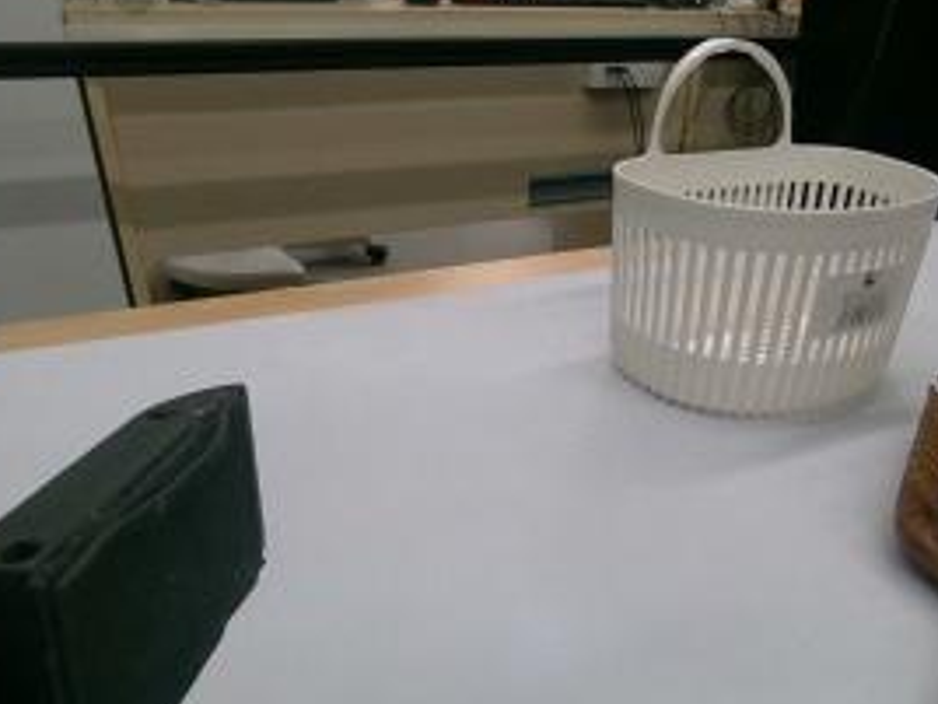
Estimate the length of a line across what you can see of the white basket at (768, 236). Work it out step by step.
Real span ≈ 14.0 cm
Opposite edges: (613, 190), (910, 286)
Apparent span = √((910 − 613)² + (286 − 190)²) = 312 px
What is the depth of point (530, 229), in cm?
183.1
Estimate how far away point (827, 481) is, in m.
0.308
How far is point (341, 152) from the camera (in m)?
1.427
